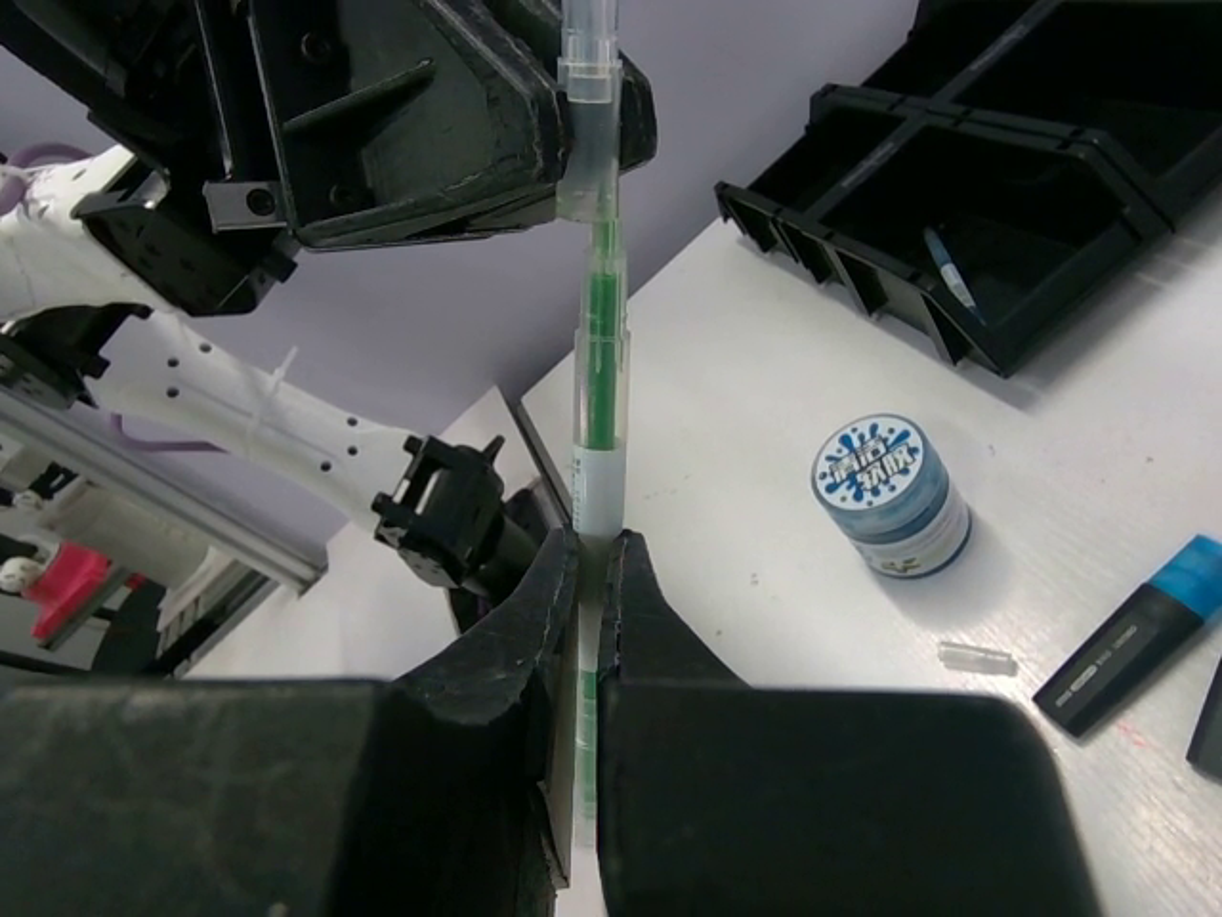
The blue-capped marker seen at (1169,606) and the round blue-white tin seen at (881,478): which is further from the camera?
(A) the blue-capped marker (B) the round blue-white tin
(B) the round blue-white tin
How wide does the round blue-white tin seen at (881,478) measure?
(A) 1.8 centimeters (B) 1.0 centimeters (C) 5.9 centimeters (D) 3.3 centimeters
(C) 5.9 centimeters
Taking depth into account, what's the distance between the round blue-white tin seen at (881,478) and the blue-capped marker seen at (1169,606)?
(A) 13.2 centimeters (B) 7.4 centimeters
(A) 13.2 centimeters
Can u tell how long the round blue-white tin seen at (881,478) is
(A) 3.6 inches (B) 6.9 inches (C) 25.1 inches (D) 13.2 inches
(A) 3.6 inches
